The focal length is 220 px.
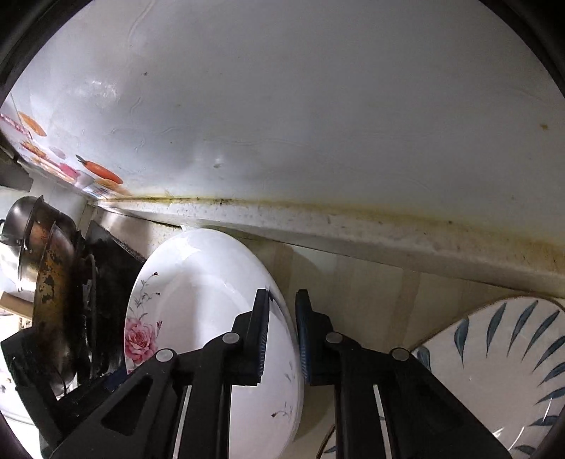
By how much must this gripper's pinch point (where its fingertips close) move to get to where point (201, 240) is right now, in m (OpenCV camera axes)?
(-0.063, -0.036, 0.034)

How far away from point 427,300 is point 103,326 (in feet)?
1.239

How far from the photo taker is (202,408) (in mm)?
41

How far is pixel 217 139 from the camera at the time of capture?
74mm

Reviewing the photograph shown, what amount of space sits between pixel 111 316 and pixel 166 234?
0.561 feet

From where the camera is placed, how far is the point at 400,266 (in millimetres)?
113

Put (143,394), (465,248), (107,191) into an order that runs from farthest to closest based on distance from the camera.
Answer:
(107,191) → (465,248) → (143,394)

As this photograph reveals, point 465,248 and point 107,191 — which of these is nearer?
point 465,248

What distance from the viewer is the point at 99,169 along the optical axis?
15.6cm

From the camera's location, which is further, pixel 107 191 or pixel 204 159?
pixel 107 191

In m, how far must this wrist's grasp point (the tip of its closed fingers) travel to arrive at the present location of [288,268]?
0.028

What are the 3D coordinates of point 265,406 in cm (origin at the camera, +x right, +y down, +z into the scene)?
(-1.1, 11.7, 11.9)

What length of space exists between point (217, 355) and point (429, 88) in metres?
0.096

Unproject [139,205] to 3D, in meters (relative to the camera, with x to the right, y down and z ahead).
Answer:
(-0.184, -0.044, 0.238)

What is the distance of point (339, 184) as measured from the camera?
0.081 metres

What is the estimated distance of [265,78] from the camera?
42 mm

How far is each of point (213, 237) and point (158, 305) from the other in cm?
11.1

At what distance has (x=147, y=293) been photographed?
0.629 ft

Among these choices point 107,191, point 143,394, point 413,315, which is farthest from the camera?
point 107,191

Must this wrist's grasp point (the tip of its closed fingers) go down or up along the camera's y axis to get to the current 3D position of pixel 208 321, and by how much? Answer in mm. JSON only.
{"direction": "down", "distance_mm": 34}

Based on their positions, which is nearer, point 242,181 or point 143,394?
point 143,394

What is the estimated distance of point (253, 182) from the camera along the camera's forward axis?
10.5cm

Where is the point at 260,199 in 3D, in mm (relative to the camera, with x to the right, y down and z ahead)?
(-12, -23, 123)

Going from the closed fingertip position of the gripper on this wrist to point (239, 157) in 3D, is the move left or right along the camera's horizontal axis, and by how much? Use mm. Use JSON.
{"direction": "left", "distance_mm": 18}

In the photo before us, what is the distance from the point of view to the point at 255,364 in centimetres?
6.6

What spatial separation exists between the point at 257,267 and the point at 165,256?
0.109m

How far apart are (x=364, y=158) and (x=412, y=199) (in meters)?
0.028
